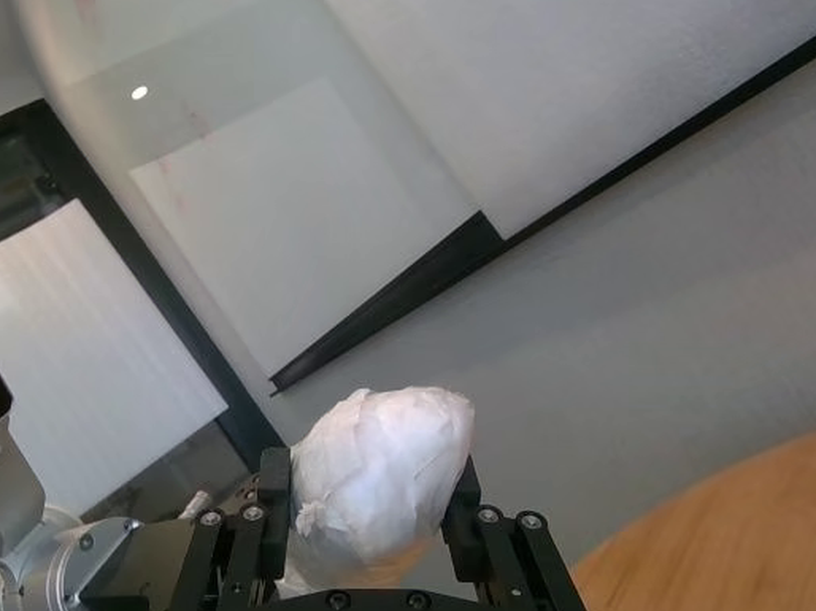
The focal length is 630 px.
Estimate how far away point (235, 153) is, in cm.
122.5
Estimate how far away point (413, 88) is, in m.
0.663
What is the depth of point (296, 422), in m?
2.087
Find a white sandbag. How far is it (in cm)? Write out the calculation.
Location: (378, 465)
Edge pixels: (292, 485), (449, 500)
Size in pixels = sqrt((449 - 292)**2 + (500 - 485)**2) = 158 px
True size ~ 3.8 cm
Distance = focal length * true size / size in pixels = 630 * 3.8 / 158 = 15.2 cm
